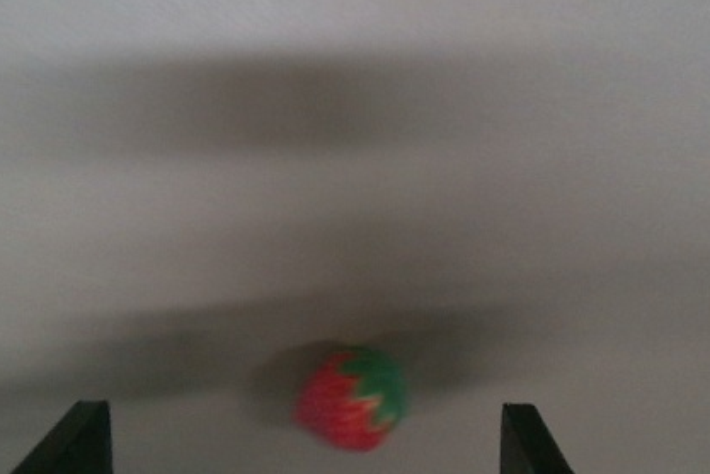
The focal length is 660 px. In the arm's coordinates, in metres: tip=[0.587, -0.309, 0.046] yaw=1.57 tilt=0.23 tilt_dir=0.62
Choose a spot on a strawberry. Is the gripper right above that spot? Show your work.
Strawberry: pixel (349, 406)
Going straight down, the gripper lands at: (294, 315)
Gap right in the picture ≈ 0.014 m
Gap up in the picture ≈ -0.019 m
Picture right, in the arm's axes = (cos(yaw), sin(yaw)) = (cos(1.57), sin(1.57)) = (0.001, 1.000)
Picture up, in the arm's axes = (-sin(yaw), cos(yaw)) = (-1.000, 0.001)
Move = gap right · picture right + gap up · picture up = 0.014 · (0.001, 1.000) + (-0.019) · (-1.000, 0.001) = (0.019, 0.014) m
New position = tip + move = (0.587, -0.309) + (0.019, 0.014) = (0.606, -0.295) m
Distance to move = √(0.019² + 0.014²) = 0.024 m
Lined up (within 0.02 m)? 0.024 ≥ 0.02, so no
